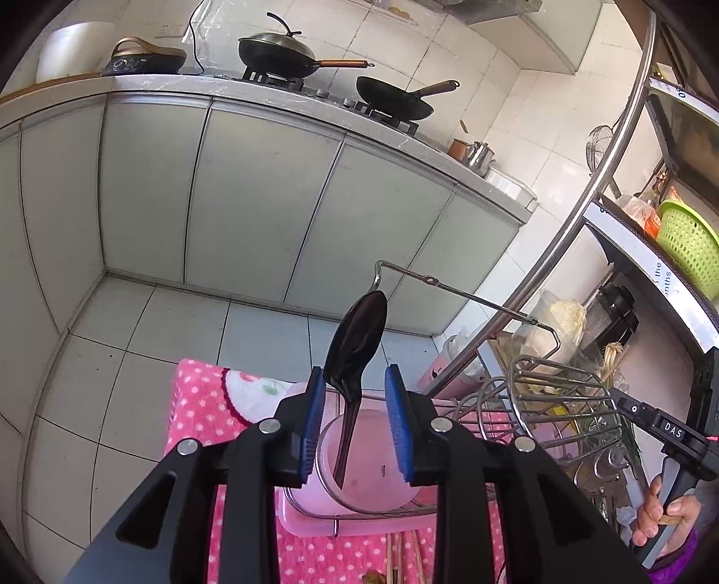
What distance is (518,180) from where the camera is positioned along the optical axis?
0.897m

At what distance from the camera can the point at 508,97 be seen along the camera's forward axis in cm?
101.7

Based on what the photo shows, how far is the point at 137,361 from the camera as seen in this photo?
653mm

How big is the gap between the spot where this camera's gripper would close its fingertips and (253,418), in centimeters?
20.1

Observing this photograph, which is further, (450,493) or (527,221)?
(527,221)

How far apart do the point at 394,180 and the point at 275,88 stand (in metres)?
0.450

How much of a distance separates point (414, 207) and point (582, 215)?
21.55 inches

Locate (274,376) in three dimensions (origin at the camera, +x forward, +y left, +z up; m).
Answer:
(0.869, 0.275, -0.239)

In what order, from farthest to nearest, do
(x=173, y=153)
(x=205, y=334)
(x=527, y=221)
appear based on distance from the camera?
(x=527, y=221)
(x=205, y=334)
(x=173, y=153)

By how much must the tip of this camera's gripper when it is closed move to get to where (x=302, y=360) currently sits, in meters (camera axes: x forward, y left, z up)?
(0.845, 0.197, -0.165)

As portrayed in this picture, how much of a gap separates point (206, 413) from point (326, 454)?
0.189 metres

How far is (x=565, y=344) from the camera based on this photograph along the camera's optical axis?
420mm

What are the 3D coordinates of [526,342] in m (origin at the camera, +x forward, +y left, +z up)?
(0.486, -0.346, -0.078)

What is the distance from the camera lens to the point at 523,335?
510mm

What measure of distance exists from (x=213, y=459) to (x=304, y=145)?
2.554 feet

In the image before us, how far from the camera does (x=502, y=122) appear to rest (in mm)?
1071

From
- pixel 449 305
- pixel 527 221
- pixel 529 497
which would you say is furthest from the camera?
pixel 449 305

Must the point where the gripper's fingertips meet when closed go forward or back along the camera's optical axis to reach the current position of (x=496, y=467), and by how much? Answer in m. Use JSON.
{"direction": "back", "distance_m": 0.069}

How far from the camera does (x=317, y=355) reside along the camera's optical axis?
3.372ft

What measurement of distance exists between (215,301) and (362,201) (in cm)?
66.4

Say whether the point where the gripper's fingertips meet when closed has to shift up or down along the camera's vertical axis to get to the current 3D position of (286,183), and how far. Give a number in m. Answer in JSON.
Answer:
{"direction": "up", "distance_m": 0.385}

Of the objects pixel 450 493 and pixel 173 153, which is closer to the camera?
pixel 450 493

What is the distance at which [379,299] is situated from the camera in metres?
0.130

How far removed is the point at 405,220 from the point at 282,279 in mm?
476

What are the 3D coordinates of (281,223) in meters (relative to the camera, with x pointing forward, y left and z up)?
(0.816, 0.234, 0.254)

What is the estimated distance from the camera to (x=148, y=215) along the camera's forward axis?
68.0 centimetres

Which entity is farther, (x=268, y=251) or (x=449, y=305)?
(x=449, y=305)
